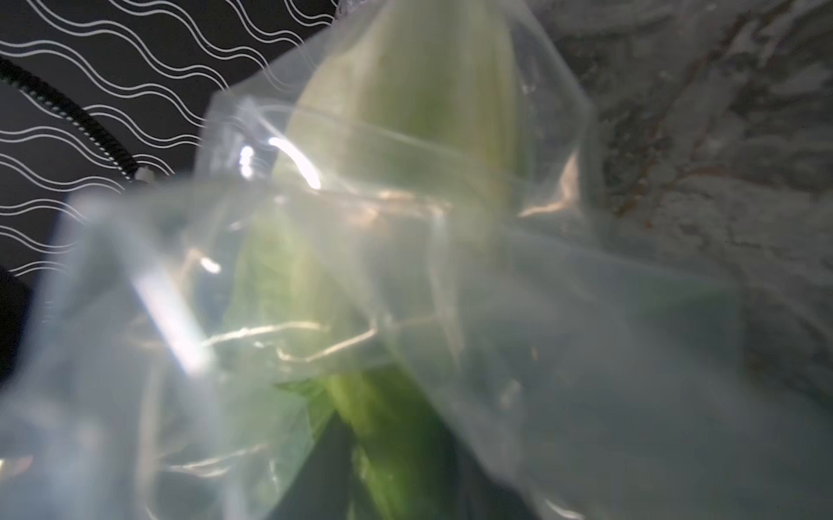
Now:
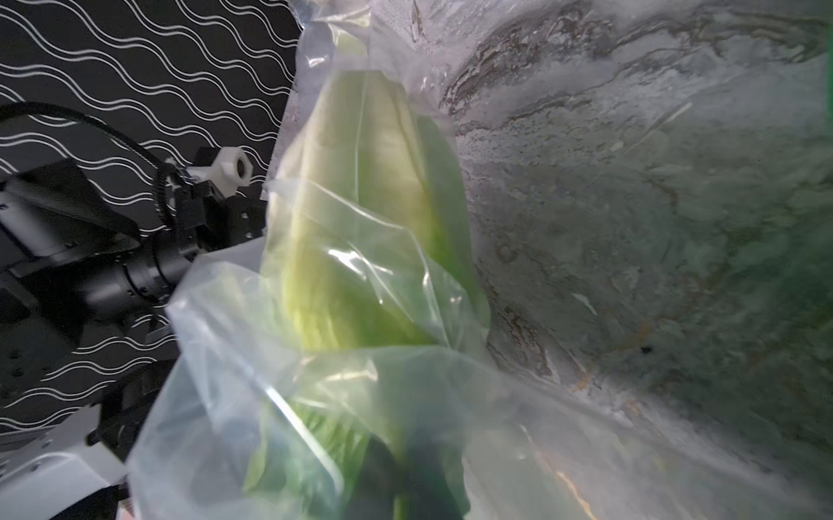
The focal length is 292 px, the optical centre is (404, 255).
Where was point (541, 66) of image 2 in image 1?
out of view
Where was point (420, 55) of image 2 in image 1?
out of view
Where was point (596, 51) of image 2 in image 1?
out of view
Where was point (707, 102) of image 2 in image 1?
out of view
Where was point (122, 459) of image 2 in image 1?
out of view
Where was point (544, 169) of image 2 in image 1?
out of view
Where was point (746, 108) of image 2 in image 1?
out of view
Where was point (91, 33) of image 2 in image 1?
out of view
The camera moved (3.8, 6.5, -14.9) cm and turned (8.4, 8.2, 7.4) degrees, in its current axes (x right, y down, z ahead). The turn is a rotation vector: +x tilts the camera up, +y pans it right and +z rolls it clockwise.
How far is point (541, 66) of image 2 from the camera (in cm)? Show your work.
Same point in image 1: out of view, so can't triangulate
Estimated depth ≈ 19.4 cm
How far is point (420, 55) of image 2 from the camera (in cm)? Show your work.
Same point in image 1: out of view, so can't triangulate
Estimated depth ≈ 27.9 cm
